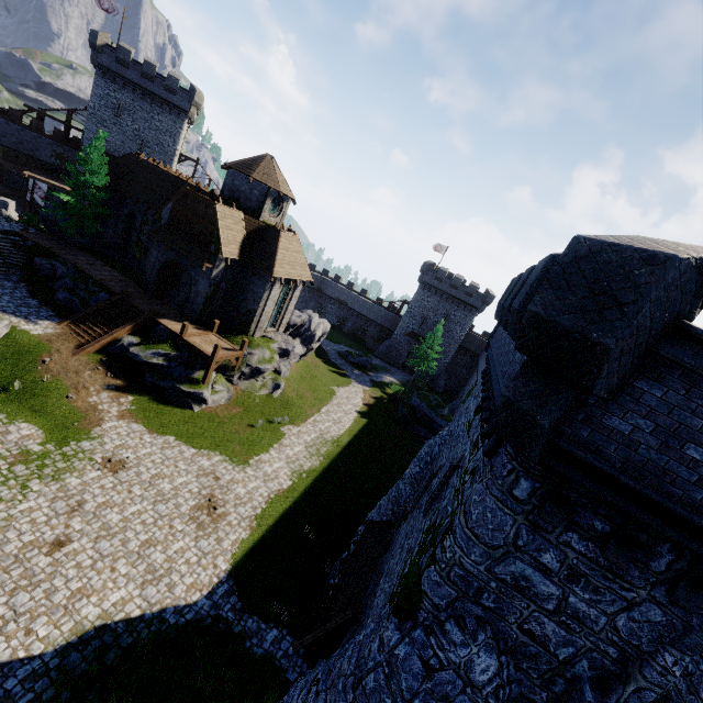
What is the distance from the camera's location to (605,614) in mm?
5617

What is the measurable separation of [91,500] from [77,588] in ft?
13.1

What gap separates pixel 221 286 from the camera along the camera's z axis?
28.0 metres

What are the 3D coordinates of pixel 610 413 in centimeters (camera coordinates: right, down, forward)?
(353, 85, 479)

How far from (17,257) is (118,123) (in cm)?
2658

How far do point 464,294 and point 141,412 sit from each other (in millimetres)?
45214

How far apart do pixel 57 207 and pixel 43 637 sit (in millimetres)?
32130

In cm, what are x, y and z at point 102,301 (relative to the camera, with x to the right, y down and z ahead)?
(-1782, -358, 2517)

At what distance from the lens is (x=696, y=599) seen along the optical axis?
5.04 meters

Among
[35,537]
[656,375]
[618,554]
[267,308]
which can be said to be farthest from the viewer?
[267,308]

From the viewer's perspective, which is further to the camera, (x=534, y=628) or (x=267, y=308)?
(x=267, y=308)

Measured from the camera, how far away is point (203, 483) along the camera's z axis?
19.4m

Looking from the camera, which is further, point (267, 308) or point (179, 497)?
point (267, 308)

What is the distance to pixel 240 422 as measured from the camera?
1013 inches

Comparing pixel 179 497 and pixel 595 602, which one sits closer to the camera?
pixel 595 602

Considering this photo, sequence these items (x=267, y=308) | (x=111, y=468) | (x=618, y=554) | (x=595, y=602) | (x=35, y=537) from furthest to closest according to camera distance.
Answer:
(x=267, y=308), (x=111, y=468), (x=35, y=537), (x=595, y=602), (x=618, y=554)

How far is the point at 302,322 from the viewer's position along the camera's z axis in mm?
36250

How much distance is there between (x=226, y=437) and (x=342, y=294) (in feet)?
144

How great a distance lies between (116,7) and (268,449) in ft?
171

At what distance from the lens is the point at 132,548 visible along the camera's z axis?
14.8 metres

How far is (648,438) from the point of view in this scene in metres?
4.68

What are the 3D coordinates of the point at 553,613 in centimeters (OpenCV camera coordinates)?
(338, 439, 589)

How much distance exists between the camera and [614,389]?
15.2ft
